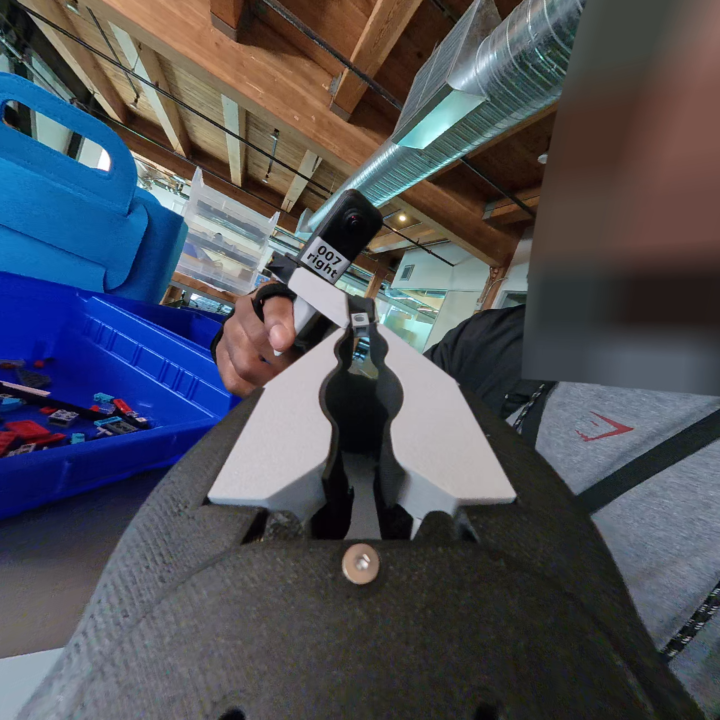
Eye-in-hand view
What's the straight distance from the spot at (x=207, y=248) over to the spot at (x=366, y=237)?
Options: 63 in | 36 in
63 in
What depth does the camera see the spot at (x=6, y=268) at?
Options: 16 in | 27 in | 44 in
16 in
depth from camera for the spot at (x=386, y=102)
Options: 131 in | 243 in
131 in
